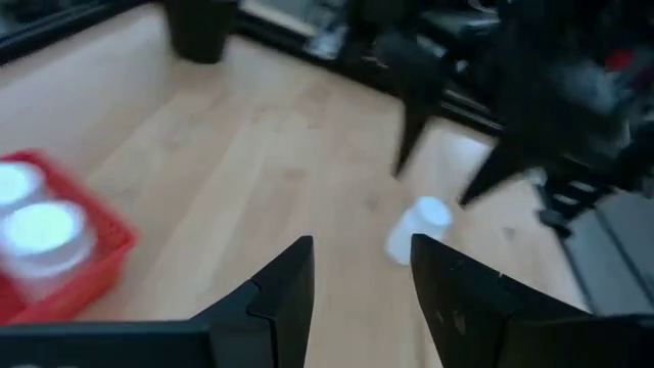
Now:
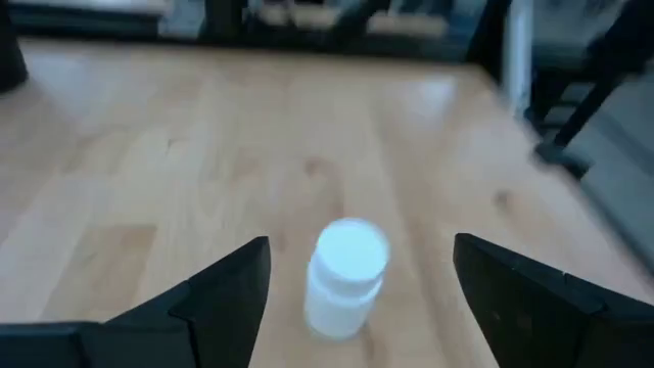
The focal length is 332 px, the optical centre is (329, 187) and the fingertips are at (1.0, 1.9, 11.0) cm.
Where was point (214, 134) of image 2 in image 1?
[335, 129]
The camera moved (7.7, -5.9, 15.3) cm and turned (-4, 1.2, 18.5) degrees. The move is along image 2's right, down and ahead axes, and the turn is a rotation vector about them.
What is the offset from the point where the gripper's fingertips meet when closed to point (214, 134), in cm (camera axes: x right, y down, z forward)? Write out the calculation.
Match in image 1: (335, 129)
Lens distortion: small
Without the rotation = (335, 129) rotated by (4, -1.2, -18.5) degrees = (305, 107)
Parallax in x = 305 - 214 = 91 px
Pixels from centre = 305 - 329 = -24 px
Depth = (focal length * move right - pixels from centre * move ahead) / parallax = (332 * 7.7 - (-24) * 15.3) / 91 = (2556.4 - (-367.2)) / 91 = 2923.6 / 91 = 32.1 cm
Right of the camera ≈ -11.3 cm
Down from the camera ≈ -5.2 cm
From the fingertips = (right, down, depth) - fingertips = (-11.3, -5.2, 32.1) - (1.0, 1.9, 11.0) = (-12.3, -7.1, 21.1) cm
Between the fingers? no
